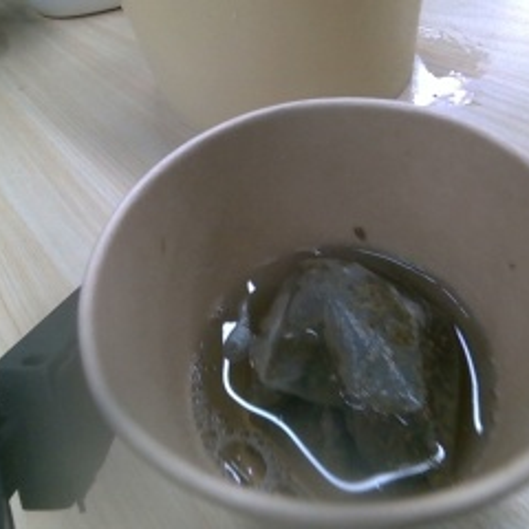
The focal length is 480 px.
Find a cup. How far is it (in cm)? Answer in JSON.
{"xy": [245, 56], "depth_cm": 18.6}
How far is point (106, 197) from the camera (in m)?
0.209
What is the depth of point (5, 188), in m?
0.223
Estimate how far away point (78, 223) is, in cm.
20.0
